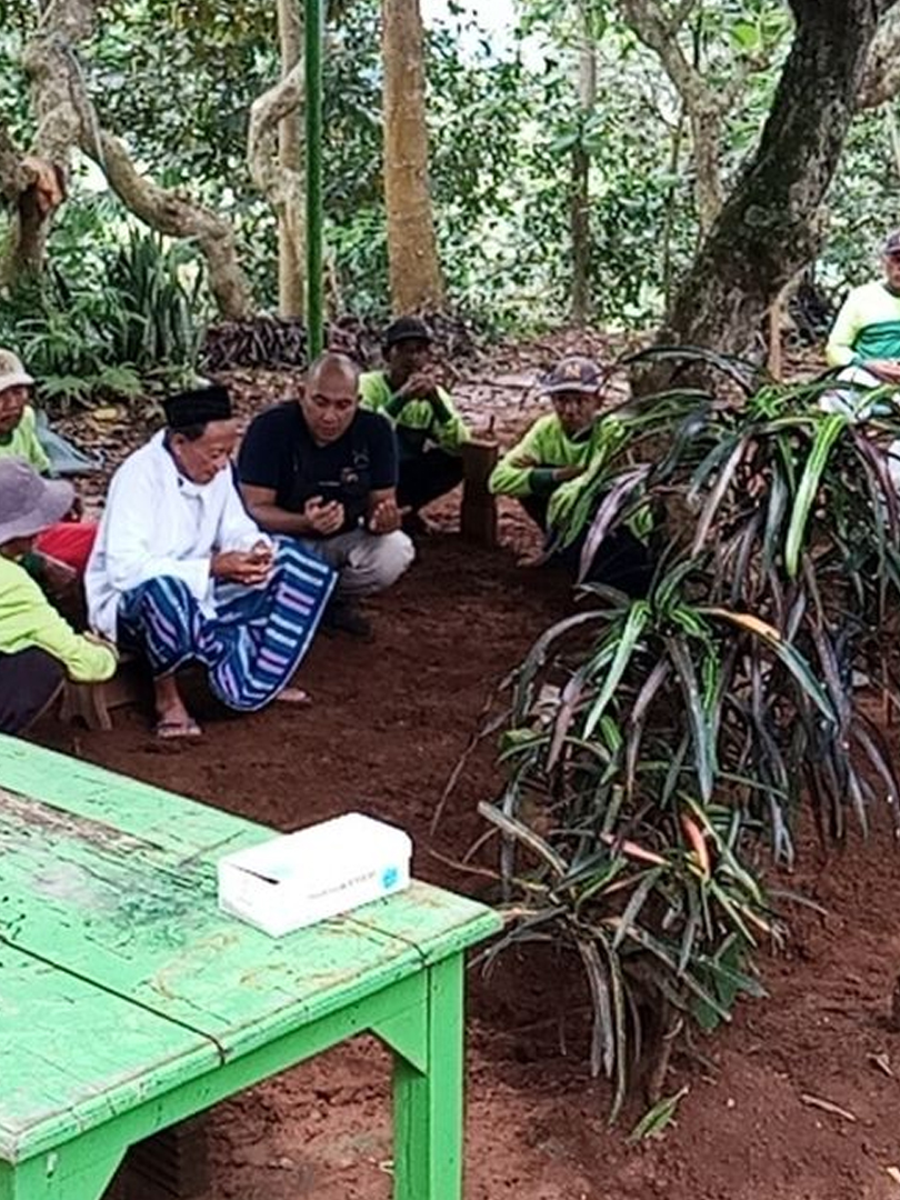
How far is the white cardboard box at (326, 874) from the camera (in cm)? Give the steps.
Edges: (221, 907), (411, 840)
Physical size ~ 20.5 cm
Apparent size = sqrt((411 - 221)**2 + (907 - 840)**2) = 201 px
Focal length ~ 1810 px
Depth = focal length * physical size / apparent size = 1810 * 20.5 / 201 = 184.6 cm
